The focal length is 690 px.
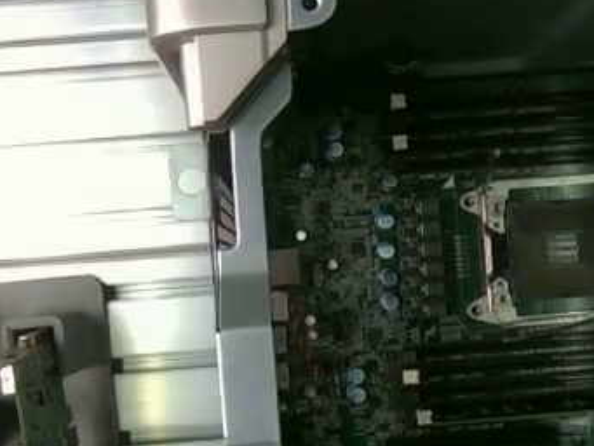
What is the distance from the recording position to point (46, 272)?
370mm

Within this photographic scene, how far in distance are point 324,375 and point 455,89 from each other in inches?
6.30

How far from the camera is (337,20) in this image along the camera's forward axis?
0.223 meters

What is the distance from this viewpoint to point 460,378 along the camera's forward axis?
0.345 meters

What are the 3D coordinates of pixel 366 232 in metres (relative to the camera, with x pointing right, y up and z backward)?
(0.036, -0.005, -0.352)

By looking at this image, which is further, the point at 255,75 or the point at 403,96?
the point at 403,96

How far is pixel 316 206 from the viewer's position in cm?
35.3

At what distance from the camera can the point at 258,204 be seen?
0.220 m

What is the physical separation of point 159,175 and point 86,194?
4.1 cm

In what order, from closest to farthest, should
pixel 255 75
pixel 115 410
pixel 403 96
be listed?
pixel 255 75 → pixel 403 96 → pixel 115 410

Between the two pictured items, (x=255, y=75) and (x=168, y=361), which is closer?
(x=255, y=75)

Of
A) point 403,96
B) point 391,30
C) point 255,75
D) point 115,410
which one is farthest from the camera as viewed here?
point 115,410

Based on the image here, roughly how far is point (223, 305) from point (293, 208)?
14.9cm

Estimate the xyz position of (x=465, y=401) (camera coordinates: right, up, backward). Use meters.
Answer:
(0.087, -0.091, -0.344)

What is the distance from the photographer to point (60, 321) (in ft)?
1.064

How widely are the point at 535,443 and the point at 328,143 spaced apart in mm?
188

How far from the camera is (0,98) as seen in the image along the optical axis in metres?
0.375

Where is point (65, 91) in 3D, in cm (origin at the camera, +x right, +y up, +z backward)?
(-12.4, 7.0, -37.6)

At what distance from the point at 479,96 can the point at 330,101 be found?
0.077m

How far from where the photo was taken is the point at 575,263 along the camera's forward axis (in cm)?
35.1

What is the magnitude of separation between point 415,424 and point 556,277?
0.105 metres

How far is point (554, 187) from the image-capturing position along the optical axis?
0.355 metres

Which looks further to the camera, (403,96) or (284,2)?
(403,96)
